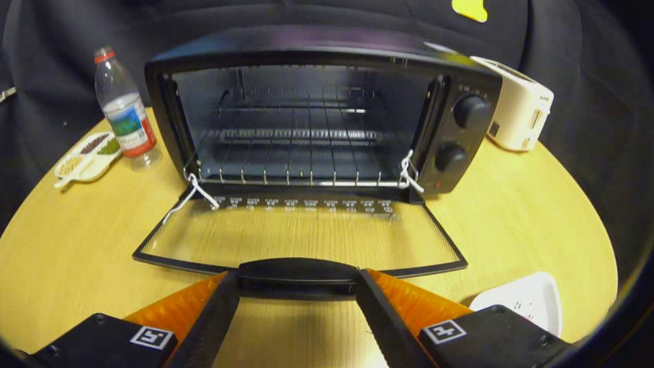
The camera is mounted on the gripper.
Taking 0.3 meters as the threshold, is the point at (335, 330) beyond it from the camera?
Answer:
Nope
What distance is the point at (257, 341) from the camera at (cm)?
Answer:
~18.6 centimeters
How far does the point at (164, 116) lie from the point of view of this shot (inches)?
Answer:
~7.9 inches
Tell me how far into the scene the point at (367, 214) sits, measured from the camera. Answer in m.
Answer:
~0.310 meters
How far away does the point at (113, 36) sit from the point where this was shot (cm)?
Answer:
~34.2 centimeters
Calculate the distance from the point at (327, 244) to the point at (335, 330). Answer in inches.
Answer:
~4.5 inches
